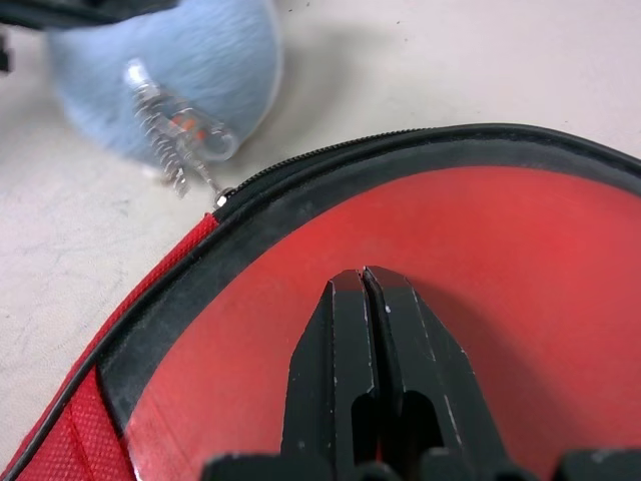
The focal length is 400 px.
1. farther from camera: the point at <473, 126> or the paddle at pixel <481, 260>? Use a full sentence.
Between the point at <473, 126> and the paddle at pixel <481, 260>, the greater distance from the camera belongs to the point at <473, 126>.
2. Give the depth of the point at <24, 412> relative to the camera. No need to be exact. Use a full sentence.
The point at <24, 412> has a depth from the camera of 13 centimetres.
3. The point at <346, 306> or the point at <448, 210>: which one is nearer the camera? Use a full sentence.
In the depth comparison of the point at <346, 306> and the point at <448, 210>, the closer one is the point at <346, 306>.
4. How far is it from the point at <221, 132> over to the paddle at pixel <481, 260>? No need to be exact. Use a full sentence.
The paddle at pixel <481, 260> lies at a distance from the point at <221, 132> of about 9 centimetres.
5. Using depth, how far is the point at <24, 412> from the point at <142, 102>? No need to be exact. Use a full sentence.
In the real scene, the point at <24, 412> and the point at <142, 102> are separated by 11 centimetres, point to point.
